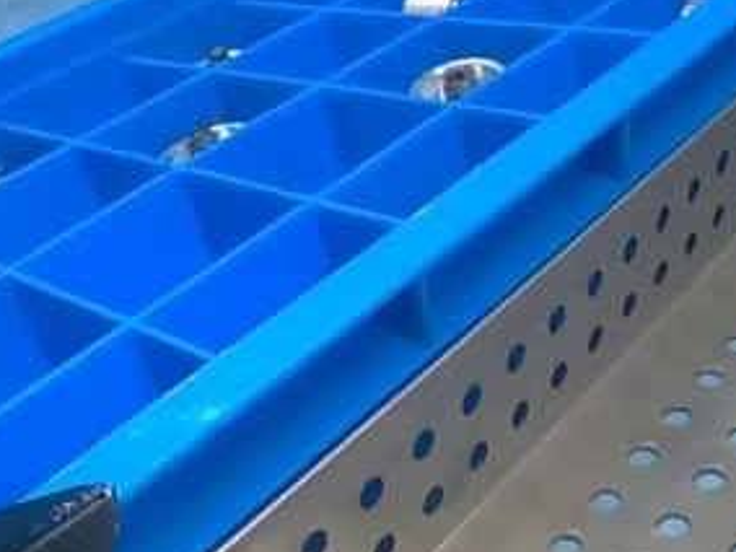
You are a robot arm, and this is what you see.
Which has the larger depth value, the surface at (711, 281) or the surface at (584, 24)?
Answer:
the surface at (584, 24)
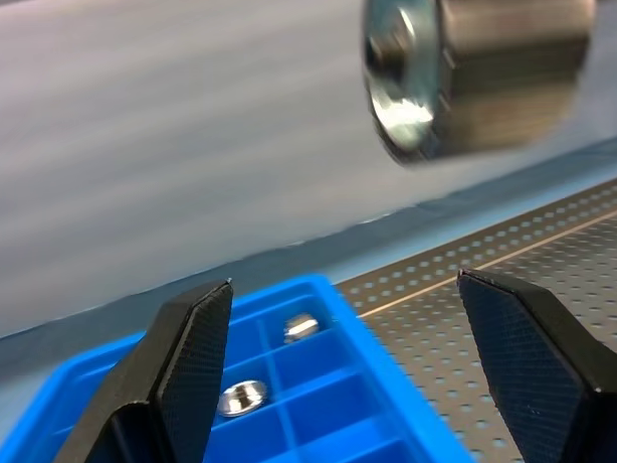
Which has the larger depth value, the surface at (528, 368) or the surface at (168, 206)?
Answer:
the surface at (168, 206)
